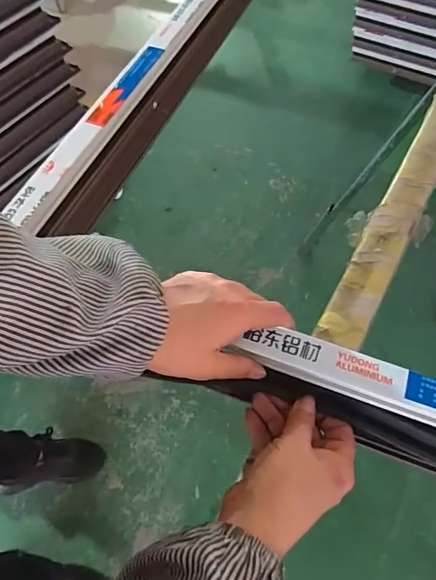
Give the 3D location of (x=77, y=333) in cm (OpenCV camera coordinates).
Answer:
(-9.0, 2.8, 29.5)

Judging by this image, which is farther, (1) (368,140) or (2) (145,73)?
(1) (368,140)

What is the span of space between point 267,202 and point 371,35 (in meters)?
0.811

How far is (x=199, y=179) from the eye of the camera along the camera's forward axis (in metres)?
1.665

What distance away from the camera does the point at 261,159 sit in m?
1.677

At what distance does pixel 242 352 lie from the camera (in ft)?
1.137

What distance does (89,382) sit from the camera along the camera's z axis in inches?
48.83

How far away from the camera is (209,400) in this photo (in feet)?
4.044

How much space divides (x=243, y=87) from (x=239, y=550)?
6.494ft

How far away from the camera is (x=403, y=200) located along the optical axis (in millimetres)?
493

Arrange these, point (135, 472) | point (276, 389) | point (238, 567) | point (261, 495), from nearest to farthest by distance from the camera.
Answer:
point (238, 567)
point (261, 495)
point (276, 389)
point (135, 472)

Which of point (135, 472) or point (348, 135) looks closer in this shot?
point (135, 472)

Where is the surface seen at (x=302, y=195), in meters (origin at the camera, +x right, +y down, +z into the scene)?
(0.297, -0.333, 1.548)

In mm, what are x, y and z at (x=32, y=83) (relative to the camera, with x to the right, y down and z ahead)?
(-553, -621, 1356)

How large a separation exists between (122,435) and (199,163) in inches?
40.29

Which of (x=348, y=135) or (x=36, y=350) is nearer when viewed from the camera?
(x=36, y=350)

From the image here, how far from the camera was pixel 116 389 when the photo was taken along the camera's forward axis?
1.236m

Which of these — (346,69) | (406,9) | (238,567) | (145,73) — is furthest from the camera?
(346,69)

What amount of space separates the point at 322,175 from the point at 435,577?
1.202 m

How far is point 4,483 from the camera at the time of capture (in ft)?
3.310

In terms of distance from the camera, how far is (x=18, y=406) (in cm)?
119.6

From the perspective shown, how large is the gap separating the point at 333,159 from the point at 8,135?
3.558 feet

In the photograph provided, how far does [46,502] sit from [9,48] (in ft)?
4.004
